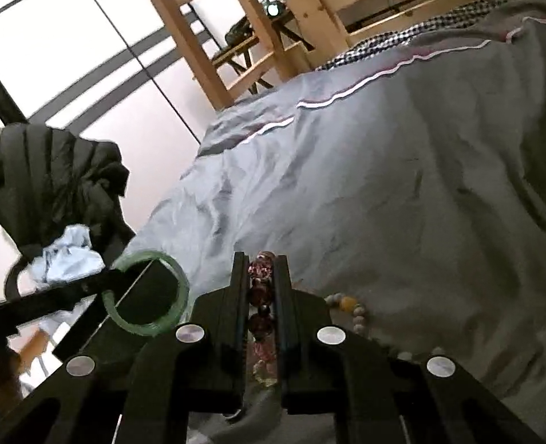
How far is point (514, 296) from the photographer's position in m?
0.183

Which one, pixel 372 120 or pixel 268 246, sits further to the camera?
pixel 372 120

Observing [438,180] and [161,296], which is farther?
[161,296]

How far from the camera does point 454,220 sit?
24.8 cm

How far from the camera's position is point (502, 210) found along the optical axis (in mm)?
211

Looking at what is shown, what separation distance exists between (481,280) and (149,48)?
263.2 centimetres

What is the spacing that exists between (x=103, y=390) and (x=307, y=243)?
288mm

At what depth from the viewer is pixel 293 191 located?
424mm

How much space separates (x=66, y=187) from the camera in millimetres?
1343

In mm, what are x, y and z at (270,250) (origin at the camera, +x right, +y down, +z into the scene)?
(-3, 29, 362)

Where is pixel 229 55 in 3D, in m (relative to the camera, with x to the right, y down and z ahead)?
(-0.254, -0.981, 1.922)

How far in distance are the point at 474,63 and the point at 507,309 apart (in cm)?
30.5

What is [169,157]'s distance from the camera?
2377 millimetres

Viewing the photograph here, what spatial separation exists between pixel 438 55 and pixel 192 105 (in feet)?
7.675

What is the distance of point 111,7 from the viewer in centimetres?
202.6

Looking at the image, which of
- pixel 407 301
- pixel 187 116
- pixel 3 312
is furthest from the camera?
pixel 187 116

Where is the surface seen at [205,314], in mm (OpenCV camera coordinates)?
(-18, 25, 93)

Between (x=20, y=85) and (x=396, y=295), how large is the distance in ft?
7.626

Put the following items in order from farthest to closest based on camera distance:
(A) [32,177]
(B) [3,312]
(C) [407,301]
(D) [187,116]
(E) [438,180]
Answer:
(D) [187,116], (A) [32,177], (E) [438,180], (C) [407,301], (B) [3,312]

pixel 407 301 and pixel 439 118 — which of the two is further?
pixel 439 118

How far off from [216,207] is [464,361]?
41.3 centimetres

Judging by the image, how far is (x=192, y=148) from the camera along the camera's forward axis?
2498mm

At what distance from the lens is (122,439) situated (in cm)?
5.0
